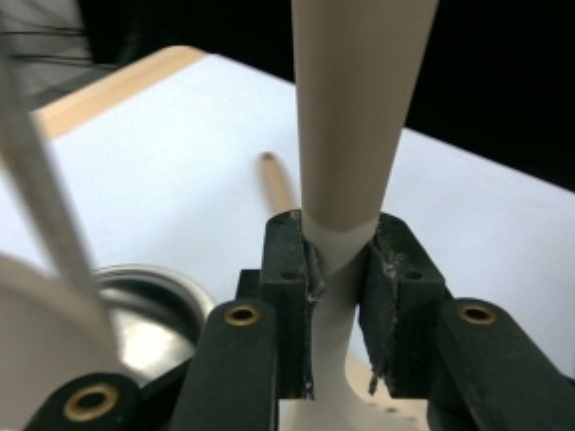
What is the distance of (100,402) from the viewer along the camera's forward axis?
0.200 feet

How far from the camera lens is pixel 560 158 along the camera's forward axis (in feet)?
3.520

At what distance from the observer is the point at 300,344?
0.260 ft

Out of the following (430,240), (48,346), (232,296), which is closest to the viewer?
(48,346)

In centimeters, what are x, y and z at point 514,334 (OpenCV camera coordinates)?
(3.5, 1.8, 6.6)

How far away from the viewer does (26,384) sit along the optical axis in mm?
167

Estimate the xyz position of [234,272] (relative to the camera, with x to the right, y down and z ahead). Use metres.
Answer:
(-0.042, 0.045, 0.347)

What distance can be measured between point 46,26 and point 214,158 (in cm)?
191.8

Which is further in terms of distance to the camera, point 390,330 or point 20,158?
point 20,158

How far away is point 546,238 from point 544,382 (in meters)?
0.411

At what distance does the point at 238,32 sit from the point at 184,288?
48.46 inches

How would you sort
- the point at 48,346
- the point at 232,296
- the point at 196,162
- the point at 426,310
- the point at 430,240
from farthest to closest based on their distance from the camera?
the point at 196,162 → the point at 430,240 → the point at 232,296 → the point at 48,346 → the point at 426,310

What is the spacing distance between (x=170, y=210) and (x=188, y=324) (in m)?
0.120

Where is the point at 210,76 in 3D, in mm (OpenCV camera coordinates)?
(-98, -178, 558)

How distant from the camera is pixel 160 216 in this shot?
0.382 meters

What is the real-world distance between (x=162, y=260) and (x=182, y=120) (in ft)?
0.646

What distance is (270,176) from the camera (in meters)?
0.410

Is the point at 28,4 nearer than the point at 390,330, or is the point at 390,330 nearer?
the point at 390,330

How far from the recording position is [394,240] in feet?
0.301

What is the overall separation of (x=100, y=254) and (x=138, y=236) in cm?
3.3

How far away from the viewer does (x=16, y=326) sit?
0.506ft

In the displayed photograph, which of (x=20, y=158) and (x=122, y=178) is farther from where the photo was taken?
(x=122, y=178)

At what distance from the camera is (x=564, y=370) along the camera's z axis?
31.4cm
